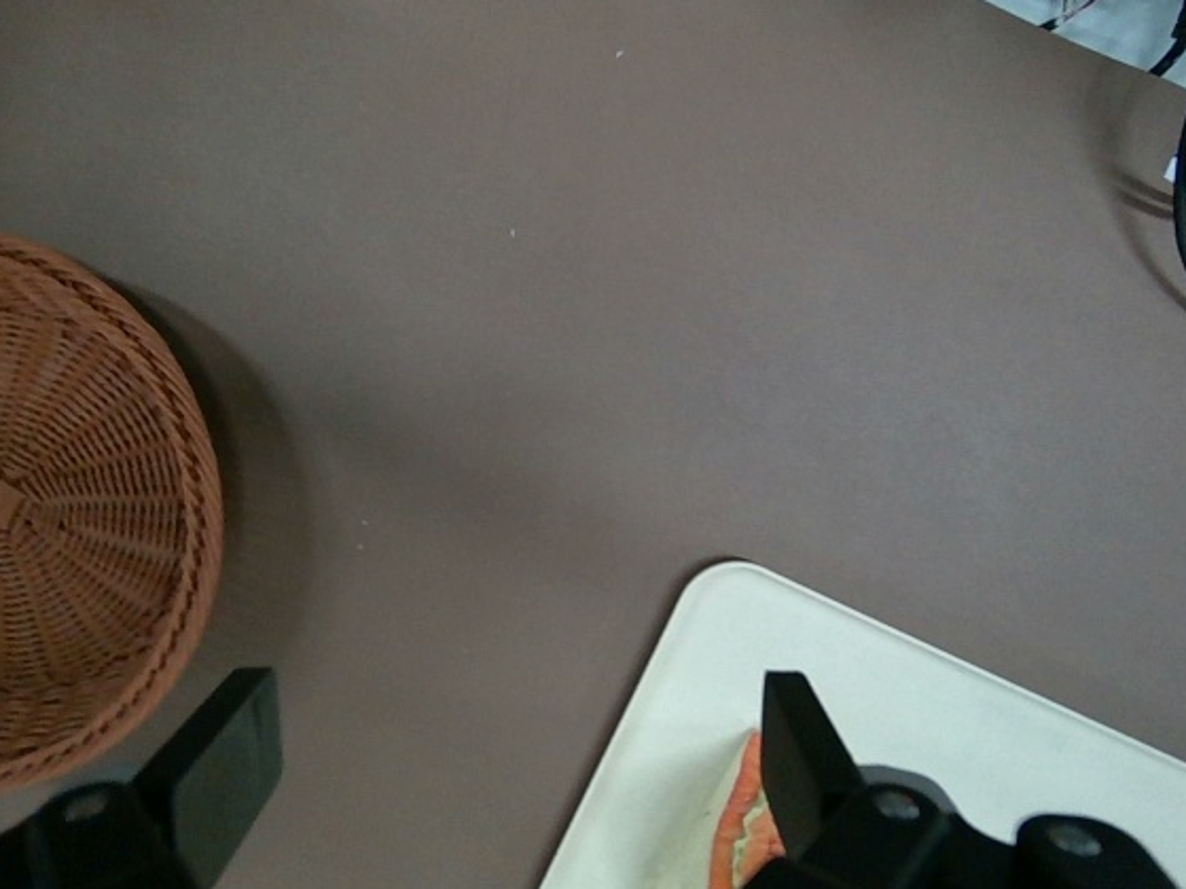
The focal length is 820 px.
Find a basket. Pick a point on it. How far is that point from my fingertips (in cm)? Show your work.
Where the fingertips would meet: at (527, 680), depth ≈ 16.3 cm
Basket: at (62, 479), depth ≈ 45.5 cm
Forward = object depth - fingertip depth = 45.5 - 16.3 = 29.2 cm
Right of the fingertips ≈ -28.1 cm
Down from the fingertips ≈ -1.8 cm
Straight-line distance = √(forward² + right² + down²) = √(29.2² + (-28.1)² + (-1.8)²) = 40.6 cm
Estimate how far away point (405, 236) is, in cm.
45.7
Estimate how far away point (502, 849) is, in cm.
47.1
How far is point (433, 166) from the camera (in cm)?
45.4
